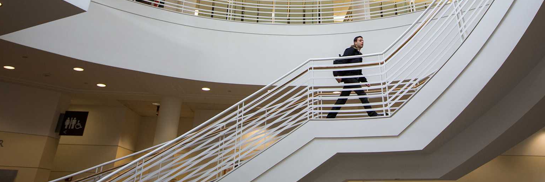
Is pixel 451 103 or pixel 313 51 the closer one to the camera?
pixel 451 103

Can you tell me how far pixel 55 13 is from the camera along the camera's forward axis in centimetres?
384

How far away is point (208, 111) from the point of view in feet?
30.7

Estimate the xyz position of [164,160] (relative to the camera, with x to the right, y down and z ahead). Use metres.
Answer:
(-1.32, 0.84, 3.92)

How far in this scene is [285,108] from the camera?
376 centimetres

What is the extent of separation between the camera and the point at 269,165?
369cm

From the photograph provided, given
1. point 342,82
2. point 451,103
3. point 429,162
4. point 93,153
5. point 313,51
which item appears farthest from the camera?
point 93,153

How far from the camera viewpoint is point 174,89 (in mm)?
7131

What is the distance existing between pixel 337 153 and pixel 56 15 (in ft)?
12.2

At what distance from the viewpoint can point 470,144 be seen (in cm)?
339

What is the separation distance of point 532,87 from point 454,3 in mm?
1207

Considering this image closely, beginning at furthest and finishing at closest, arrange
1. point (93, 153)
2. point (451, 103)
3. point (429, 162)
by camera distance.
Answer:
point (93, 153) > point (429, 162) > point (451, 103)

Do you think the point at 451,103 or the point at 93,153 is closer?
the point at 451,103

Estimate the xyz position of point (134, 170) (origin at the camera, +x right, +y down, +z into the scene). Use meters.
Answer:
(-1.67, 0.96, 3.90)

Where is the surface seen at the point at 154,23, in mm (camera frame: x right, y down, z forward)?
(-2307, -1330, 6312)

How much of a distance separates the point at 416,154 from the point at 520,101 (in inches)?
51.4

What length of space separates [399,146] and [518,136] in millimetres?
1259

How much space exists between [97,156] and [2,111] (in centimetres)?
259

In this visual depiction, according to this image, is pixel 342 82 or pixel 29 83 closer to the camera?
pixel 342 82

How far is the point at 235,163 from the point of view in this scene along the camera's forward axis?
13.0 feet

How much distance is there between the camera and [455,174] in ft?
12.2

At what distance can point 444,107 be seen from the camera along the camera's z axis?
3.06 meters

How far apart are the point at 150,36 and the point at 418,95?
5.01 meters
